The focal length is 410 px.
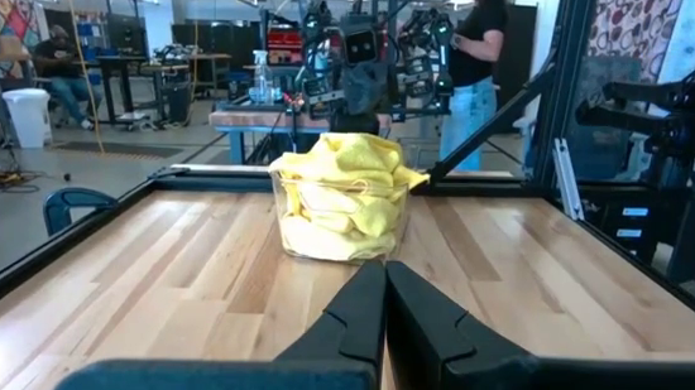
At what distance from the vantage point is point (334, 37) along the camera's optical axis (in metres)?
0.557

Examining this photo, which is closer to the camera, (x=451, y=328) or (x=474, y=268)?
(x=451, y=328)

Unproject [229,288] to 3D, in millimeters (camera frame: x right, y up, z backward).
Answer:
(-131, -104, -450)

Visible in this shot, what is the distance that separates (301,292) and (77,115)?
16.717ft

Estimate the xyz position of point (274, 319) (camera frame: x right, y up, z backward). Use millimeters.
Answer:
(-71, -123, -396)

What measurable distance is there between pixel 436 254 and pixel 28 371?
1.435ft

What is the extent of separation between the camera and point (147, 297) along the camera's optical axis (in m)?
0.428

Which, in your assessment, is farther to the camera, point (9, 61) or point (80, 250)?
point (9, 61)

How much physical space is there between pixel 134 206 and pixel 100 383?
732mm

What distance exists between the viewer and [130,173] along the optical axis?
3621 millimetres

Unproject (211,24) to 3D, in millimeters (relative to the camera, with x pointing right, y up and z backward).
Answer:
(-1471, 1845, -4493)

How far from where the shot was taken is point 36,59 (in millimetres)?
4207

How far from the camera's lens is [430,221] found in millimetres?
645

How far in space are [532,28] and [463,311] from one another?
136.89 inches

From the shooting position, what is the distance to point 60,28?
426.1cm

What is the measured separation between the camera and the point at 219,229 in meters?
0.601

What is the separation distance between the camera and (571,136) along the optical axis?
28.62 inches

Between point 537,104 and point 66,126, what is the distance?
5.632m

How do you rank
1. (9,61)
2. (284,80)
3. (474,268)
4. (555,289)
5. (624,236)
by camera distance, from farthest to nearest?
(9,61), (284,80), (624,236), (474,268), (555,289)

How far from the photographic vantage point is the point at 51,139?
4.503 m

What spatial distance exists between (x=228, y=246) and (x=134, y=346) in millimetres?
204

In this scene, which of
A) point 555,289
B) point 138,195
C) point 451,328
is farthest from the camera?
point 138,195
